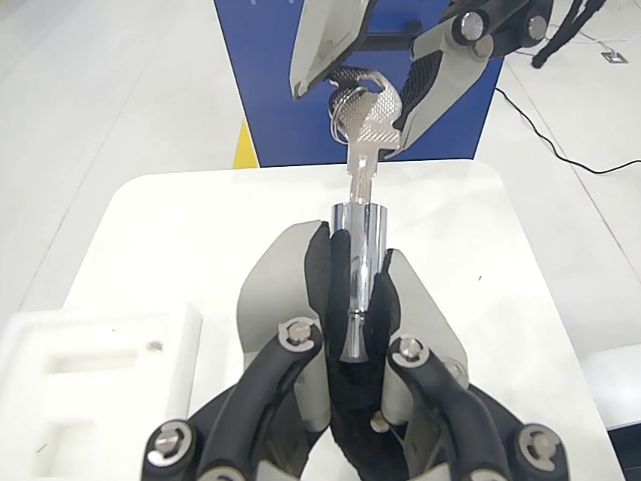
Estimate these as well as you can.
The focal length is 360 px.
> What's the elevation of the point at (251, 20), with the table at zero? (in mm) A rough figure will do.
195 millimeters
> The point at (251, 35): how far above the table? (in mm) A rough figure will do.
177 millimeters
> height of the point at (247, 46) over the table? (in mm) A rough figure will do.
163 millimeters
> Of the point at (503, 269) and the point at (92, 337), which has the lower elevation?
the point at (503, 269)
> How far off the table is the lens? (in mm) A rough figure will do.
375 millimeters
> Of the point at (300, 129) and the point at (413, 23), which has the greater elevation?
the point at (413, 23)
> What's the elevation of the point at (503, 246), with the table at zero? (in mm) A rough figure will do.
0 millimeters
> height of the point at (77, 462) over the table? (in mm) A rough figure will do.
26 millimeters
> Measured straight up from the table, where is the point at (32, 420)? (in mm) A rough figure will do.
28 millimeters
